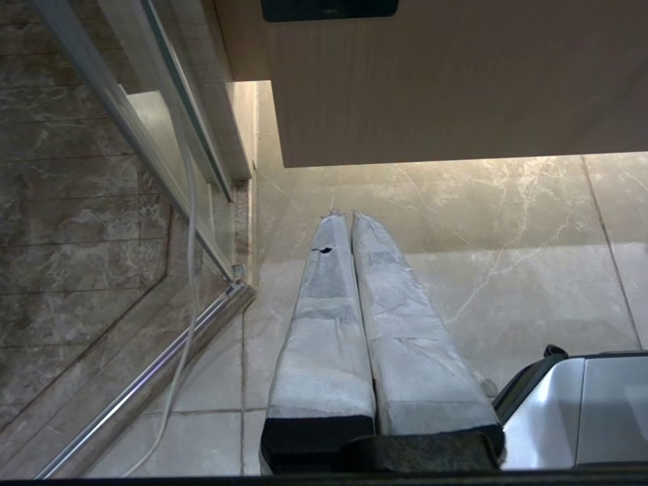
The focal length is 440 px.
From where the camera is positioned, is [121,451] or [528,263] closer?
[121,451]

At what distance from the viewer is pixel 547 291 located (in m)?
0.690

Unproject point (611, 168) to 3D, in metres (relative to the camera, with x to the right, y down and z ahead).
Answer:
(0.497, -0.129, 0.776)

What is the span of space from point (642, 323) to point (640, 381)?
33.4 centimetres

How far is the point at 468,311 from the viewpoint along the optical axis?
26.67 inches

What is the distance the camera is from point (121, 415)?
0.571 meters

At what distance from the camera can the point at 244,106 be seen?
2.102ft

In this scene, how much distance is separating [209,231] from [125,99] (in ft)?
0.774

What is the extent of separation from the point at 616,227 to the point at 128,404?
2.623 feet

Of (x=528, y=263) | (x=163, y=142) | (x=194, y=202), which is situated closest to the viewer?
(x=163, y=142)

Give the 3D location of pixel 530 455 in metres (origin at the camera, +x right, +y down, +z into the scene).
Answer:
(0.179, 0.185, 0.381)

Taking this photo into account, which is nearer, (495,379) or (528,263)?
(495,379)

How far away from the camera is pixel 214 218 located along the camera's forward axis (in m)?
0.602

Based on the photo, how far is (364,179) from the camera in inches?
30.11

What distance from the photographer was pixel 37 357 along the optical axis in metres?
0.604

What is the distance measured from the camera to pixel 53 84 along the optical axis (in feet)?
2.606

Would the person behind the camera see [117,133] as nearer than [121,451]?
No

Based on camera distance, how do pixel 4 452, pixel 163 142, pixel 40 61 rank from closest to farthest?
1. pixel 163 142
2. pixel 4 452
3. pixel 40 61

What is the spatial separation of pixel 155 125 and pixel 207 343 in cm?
37.6

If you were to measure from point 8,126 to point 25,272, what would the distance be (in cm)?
29.5

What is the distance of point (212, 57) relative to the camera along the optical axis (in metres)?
0.464

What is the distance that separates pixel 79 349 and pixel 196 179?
1.068ft

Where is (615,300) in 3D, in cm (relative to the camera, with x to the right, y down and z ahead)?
(44.8, 8.9, 68.7)
